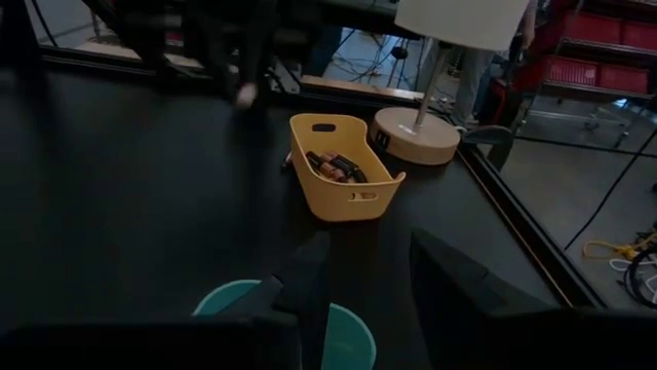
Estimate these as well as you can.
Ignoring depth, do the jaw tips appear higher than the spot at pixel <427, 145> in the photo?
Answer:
no
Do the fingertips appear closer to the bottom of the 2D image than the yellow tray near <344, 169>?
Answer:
yes
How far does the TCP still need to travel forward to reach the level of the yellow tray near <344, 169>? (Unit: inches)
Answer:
11.8
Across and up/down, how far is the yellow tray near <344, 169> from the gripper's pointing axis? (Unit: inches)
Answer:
right 0.2 and down 2.7
